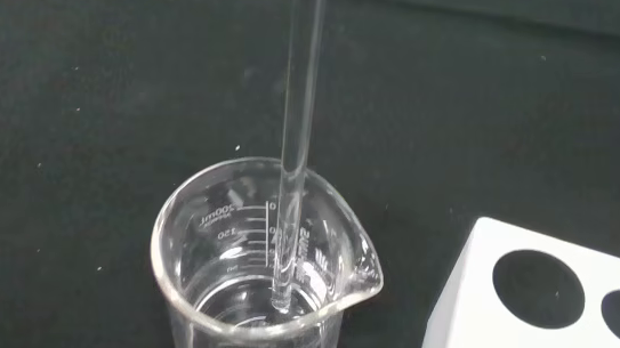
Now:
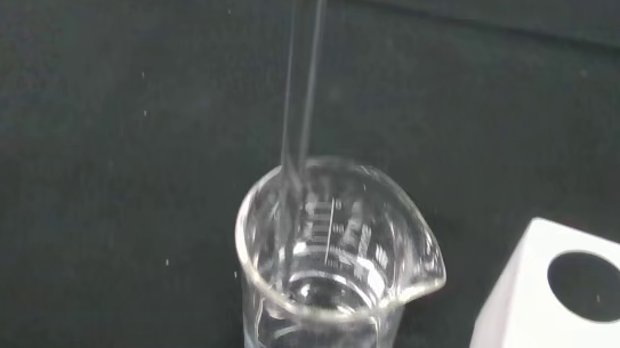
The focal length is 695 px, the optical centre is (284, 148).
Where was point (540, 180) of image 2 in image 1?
[495, 170]
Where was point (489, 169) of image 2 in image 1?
[442, 160]
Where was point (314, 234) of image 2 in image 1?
[250, 237]
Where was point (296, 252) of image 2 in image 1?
[230, 257]
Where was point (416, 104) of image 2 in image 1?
[367, 93]
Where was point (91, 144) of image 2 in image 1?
[20, 144]
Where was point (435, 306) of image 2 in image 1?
[385, 305]
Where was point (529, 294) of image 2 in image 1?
[472, 298]
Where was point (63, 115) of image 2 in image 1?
out of view
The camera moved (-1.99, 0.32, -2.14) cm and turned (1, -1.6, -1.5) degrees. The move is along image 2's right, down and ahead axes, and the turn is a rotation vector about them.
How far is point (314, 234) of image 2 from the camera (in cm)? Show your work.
Match in image 1: (250, 237)
Lens distortion: small
With the camera's turn undone = (250, 237) rotated by (-1, 1.6, 1.5) degrees = (267, 249)
Shift in x = 267 − 314 = -47 px
Pixels from centre = 267 − 284 = -17 px
Depth = (focal length × move right − pixels from centre × move ahead) / shift = (695 × (-1.99) − (-17) × (-2.14)) / (-47) = (-1383.05 − 36.38) / (-47) = -1419.43 / (-47) = 30.2 cm
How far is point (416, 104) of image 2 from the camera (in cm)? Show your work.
Match in image 1: (367, 93)
Lens distortion: small
With the camera's turn undone = (367, 93) rotated by (-1, 1.6, 1.5) degrees = (388, 107)
Shift in x = 388 − 416 = -28 px
Pixels from centre = 388 − 284 = 104 px
Depth = (focal length × move right − pixels from centre × move ahead) / shift = (695 × (-1.99) − 104 × (-2.14)) / (-28) = (-1383.05 − (-222.56)) / (-28) = -1160.49 / (-28) = 41.4 cm
